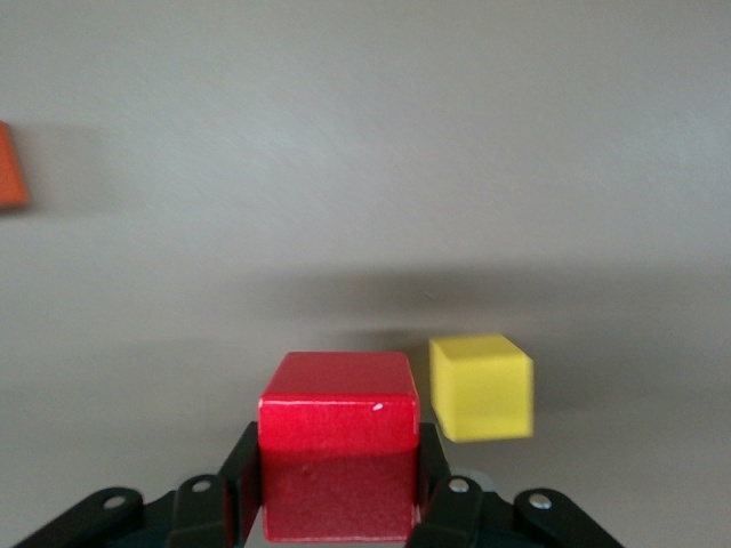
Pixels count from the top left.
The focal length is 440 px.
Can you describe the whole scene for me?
A black gripper at the bottom of the view has a glossy red block between its fingers, with a yellow cube just to the right. Part of an orange object shows at the left edge. The background is a plain grey surface with soft shadows.
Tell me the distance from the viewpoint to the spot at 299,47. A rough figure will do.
27 cm
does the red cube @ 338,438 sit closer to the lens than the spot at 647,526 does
yes
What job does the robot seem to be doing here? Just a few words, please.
Picking up or moving blocks
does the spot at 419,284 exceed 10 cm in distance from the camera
yes
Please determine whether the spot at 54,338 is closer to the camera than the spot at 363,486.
no
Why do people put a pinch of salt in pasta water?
It seasons the pasta as it cooks.
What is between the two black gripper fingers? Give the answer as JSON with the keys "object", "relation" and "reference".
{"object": "red block", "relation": "between", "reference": "black gripper fingers"}
